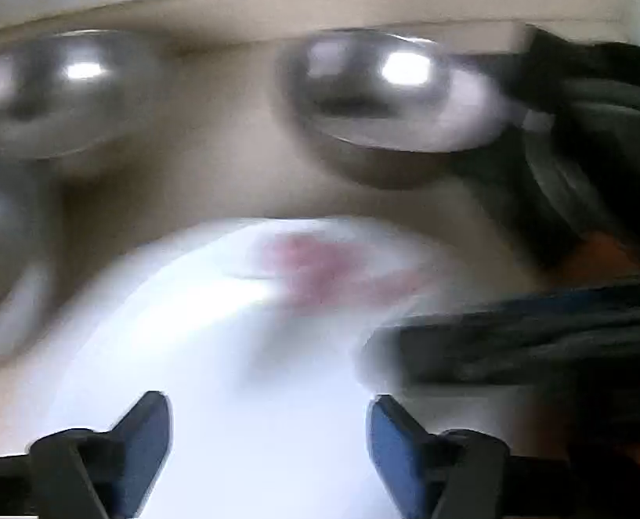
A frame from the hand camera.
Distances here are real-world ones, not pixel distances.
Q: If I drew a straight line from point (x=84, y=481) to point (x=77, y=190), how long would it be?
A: around 9.5 in
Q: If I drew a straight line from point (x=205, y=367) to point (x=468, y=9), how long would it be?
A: around 14.9 in
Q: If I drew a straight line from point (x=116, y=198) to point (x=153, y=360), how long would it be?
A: around 4.2 in
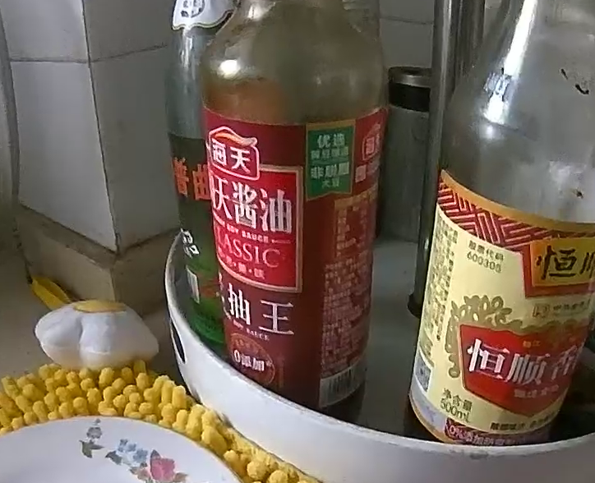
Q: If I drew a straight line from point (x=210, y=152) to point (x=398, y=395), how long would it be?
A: around 6.0 in
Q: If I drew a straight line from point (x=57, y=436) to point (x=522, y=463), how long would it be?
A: around 8.0 in
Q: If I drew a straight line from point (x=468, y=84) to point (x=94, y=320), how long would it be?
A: around 8.7 in
